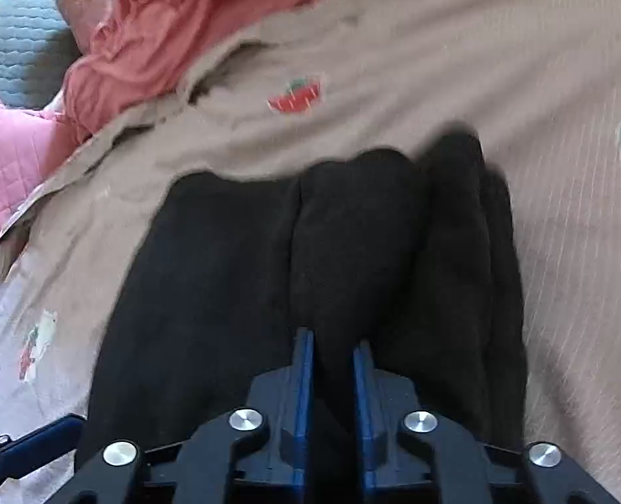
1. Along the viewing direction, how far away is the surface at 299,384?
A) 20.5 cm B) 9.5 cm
B
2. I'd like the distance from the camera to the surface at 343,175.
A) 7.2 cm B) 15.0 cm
B
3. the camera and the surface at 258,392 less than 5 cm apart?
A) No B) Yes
A
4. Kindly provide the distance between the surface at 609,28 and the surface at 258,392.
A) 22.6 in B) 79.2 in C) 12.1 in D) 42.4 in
C
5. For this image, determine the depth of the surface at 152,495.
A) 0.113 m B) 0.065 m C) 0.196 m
B
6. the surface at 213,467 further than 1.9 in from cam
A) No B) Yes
B
